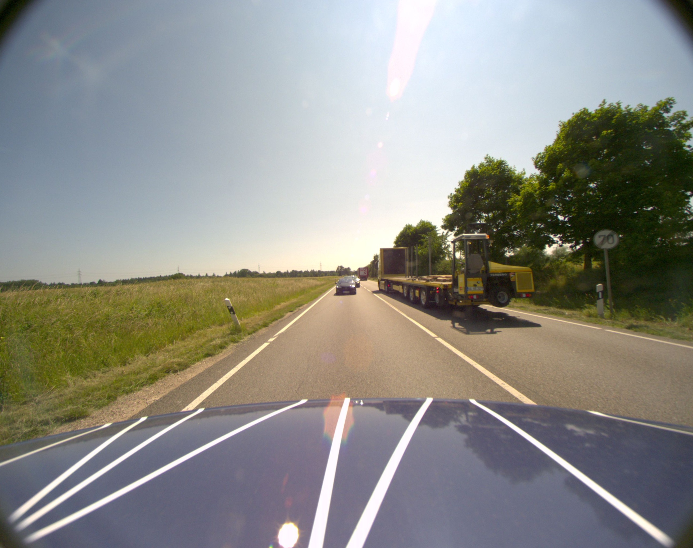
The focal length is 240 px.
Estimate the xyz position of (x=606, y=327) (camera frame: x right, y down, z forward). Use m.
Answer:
(7.03, 1.38, 6.62)

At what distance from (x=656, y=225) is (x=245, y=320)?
16702mm

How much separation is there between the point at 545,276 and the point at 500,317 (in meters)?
1.62

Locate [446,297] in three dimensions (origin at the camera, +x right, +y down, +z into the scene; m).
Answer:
(3.36, 0.71, 8.27)

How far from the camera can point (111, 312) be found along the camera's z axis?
7.91 meters

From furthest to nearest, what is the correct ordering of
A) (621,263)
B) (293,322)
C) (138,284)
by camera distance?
(138,284) > (621,263) > (293,322)

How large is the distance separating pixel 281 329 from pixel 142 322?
437 centimetres

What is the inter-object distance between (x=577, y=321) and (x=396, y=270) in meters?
13.3

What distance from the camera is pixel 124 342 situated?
5786mm

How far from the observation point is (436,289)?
29.2 feet

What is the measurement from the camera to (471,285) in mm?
7814

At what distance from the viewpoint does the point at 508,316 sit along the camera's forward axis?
623 cm

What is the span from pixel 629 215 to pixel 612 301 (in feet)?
13.8

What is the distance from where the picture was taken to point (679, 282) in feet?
28.5

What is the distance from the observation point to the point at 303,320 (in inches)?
367

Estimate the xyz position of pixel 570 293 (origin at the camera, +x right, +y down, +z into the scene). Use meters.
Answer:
(11.01, 0.85, 12.02)

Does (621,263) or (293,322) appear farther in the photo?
(621,263)

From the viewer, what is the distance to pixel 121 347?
545 centimetres

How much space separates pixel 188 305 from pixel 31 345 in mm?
3950

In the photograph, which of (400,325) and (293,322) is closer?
(400,325)

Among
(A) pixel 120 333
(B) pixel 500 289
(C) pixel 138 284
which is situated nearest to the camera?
(B) pixel 500 289

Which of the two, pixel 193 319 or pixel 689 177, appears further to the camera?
pixel 689 177

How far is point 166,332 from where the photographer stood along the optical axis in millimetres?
7218
